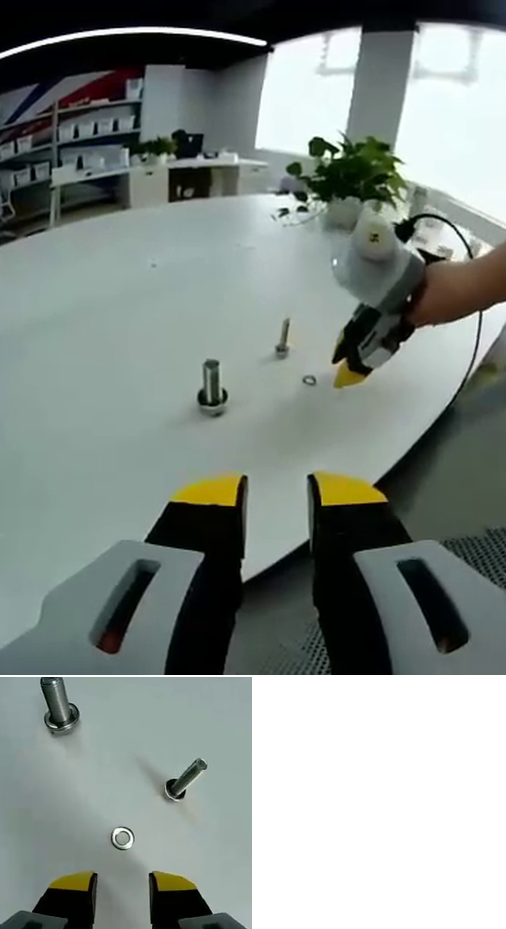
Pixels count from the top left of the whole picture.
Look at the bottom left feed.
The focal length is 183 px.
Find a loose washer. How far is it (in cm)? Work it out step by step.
Position in the image: (124, 838)
Edge pixels: (111, 838), (134, 838)
Size in pixels = 134 - 111 = 23 px
True size ≈ 1.9 cm
Depth = focal length · true size / size in pixels = 183 · 1.9 / 23 = 15.1 cm
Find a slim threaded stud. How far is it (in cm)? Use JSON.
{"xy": [185, 778], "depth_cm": 12.4}
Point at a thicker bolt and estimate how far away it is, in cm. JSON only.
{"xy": [57, 700], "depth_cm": 13.7}
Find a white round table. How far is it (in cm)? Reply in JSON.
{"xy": [239, 716], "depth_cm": 20.3}
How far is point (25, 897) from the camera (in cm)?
13.0
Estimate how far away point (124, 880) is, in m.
0.139
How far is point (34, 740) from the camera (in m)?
0.177
